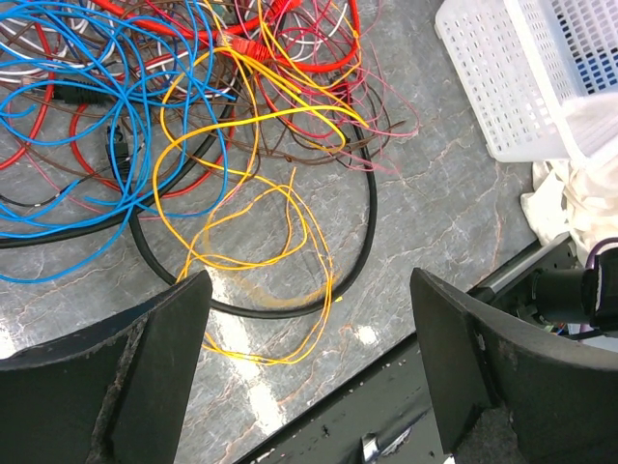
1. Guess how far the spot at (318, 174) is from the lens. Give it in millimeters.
332 millimeters
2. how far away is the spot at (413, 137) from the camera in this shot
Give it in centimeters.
40.1 centimeters
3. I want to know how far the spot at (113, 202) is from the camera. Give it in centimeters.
24.3 centimeters
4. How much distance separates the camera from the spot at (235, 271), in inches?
11.2 inches
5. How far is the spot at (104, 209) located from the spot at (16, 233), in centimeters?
4.8 centimeters
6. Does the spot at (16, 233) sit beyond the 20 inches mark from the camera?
No
